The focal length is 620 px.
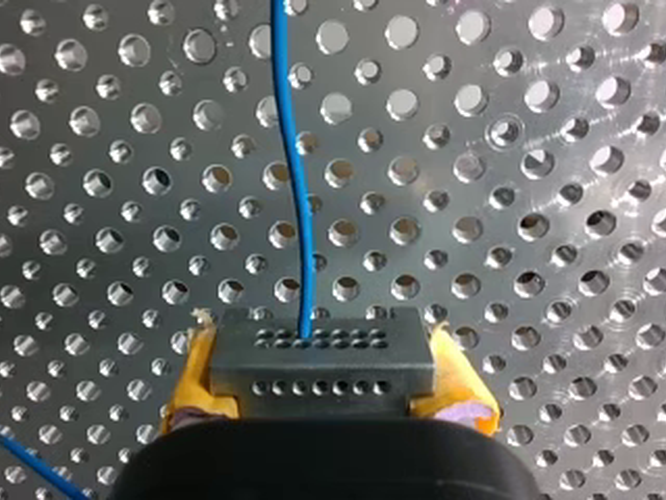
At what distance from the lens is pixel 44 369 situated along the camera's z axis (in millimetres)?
234

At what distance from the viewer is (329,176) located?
20.1 centimetres

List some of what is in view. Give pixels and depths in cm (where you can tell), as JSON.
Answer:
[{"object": "connector", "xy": [321, 361], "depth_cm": 11.5}, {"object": "blue cable", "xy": [298, 209]}, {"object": "table", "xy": [596, 157], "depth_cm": 19.4}]

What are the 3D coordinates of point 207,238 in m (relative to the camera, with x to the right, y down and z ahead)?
(-0.043, -0.004, 0.211)

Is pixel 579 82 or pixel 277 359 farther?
pixel 579 82

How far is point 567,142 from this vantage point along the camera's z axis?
193 millimetres

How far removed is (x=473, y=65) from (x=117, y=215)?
0.123m

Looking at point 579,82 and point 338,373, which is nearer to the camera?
point 338,373

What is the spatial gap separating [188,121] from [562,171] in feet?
0.384

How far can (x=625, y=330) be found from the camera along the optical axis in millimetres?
214

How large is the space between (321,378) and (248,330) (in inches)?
0.83

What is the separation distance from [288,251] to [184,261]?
0.037 meters

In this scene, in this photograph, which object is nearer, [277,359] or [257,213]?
[277,359]

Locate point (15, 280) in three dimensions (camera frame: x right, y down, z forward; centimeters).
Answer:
(-11.3, 1.1, 22.0)

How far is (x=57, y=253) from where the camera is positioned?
8.53 inches

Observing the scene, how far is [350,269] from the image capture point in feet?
0.695

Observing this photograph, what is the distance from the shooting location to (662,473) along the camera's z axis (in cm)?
23.4

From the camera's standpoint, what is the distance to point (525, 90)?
0.188m
